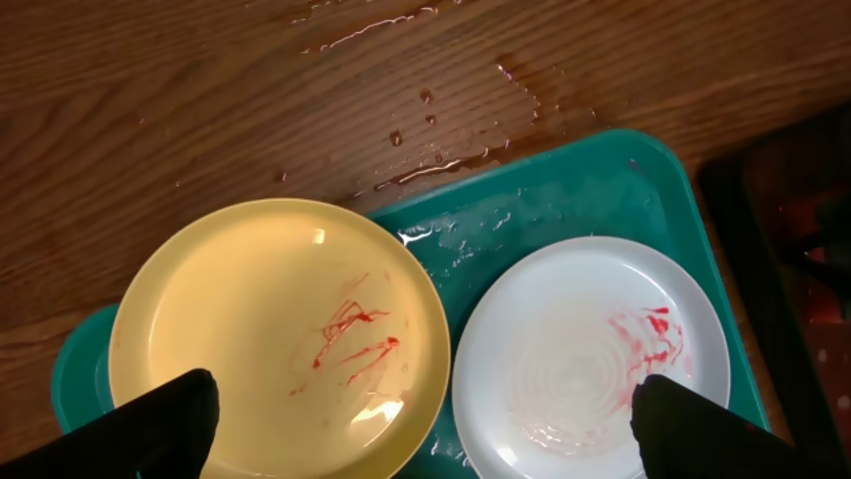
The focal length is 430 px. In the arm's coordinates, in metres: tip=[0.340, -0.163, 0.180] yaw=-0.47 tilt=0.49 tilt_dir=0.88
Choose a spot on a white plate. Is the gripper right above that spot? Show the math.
White plate: at (592, 358)
Going straight down, the gripper lands at: (393, 300)
Error right in the image ≈ 0.135 m
Error up in the image ≈ -0.040 m
Image right, in the arm's axes = (cos(yaw), sin(yaw)) = (cos(-0.47), sin(-0.47)) = (0.892, -0.453)
Image up, in the arm's axes = (-sin(yaw), cos(yaw)) = (0.453, 0.892)
Move = error right · image right + error up · image up = 0.135 · (0.892, -0.453) + (-0.040) · (0.453, 0.892) = (0.102, -0.097) m
Target = tip + move = (0.340, -0.163) + (0.102, -0.097) = (0.442, -0.260) m
Distance to move = √(0.102² + (-0.097)²) = 0.141 m
Lined up (within 0.02 m)? 0.141 ≥ 0.02, so no
